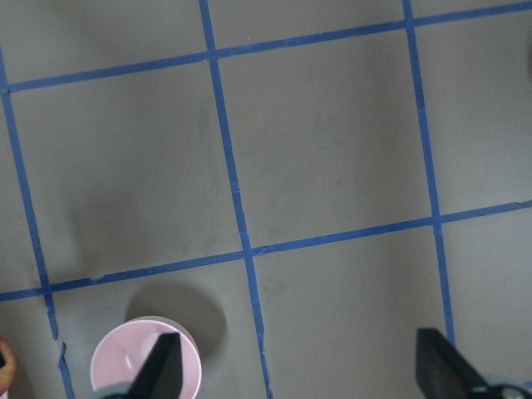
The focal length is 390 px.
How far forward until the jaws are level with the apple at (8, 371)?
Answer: 0.210 m
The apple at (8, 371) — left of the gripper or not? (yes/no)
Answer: yes
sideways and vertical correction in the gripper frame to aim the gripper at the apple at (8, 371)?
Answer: 0.275 m to the left; 0.138 m down
